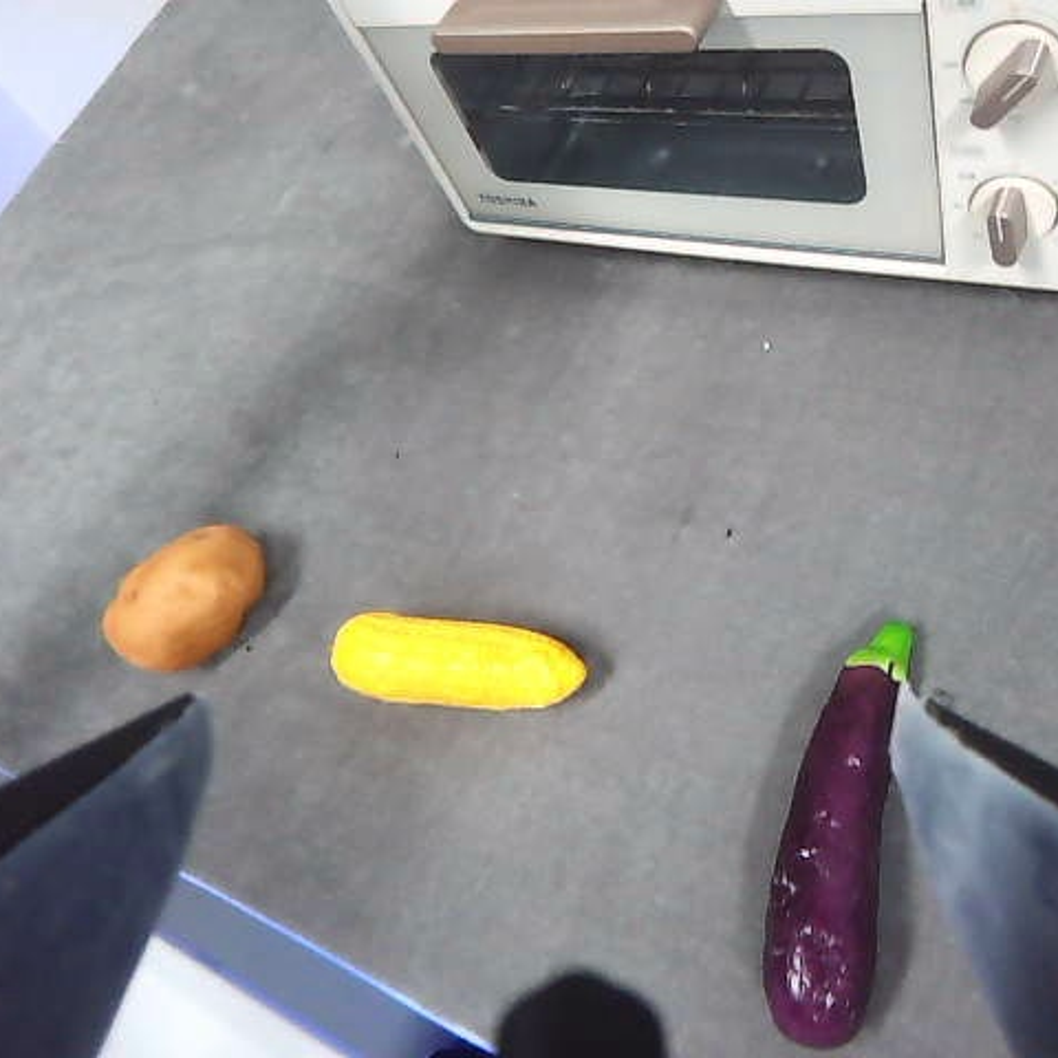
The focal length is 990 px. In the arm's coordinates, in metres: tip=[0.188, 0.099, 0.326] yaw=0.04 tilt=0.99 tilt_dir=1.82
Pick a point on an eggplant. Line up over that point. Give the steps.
Eggplant: pixel (821, 926)
Spot straight below the gripper: (806, 1039)
Offset right in the picture ≈ 0.011 m
Offset up in the picture ≈ 0.036 m
Picture right, in the arm's axes = (cos(yaw), sin(yaw)) = (cos(0.04), sin(0.04)) = (0.999, 0.040)
Picture up, in the arm's axes = (-sin(yaw), cos(yaw)) = (-0.040, 0.999)
Move = offset right × picture right + offset up × picture up = 0.011 × (0.999, 0.040) + 0.036 × (-0.040, 0.999) = (0.010, 0.036) m
Target = tip + move = (0.188, 0.099) + (0.010, 0.036) = (0.198, 0.135) m
Length of the move = √(0.010² + 0.036²) = 0.037 m
Lined up already (within 0.02 m)? 0.037 ≥ 0.02, so no
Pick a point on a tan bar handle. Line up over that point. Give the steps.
Tan bar handle: pixel (596, 34)
Spot straight below the gripper: (806, 1039)
Offset right in the picture ≈ -0.023 m
Offset up in the picture ≈ 0.350 m
Picture right, in the arm's axes = (cos(yaw), sin(yaw)) = (cos(0.04), sin(0.04)) = (0.999, 0.040)
Picture up, in the arm's axes = (-sin(yaw), cos(yaw)) = (-0.040, 0.999)
Move = offset right × picture right + offset up × picture up = -0.023 × (0.999, 0.040) + 0.350 × (-0.040, 0.999) = (-0.037, 0.349) m
Target = tip + move = (0.188, 0.099) + (-0.037, 0.349) = (0.151, 0.448) m
Length of the move = √((-0.037)² + 0.349²) = 0.351 m
Lined up already (within 0.02 m)? 0.351 ≥ 0.02, so no
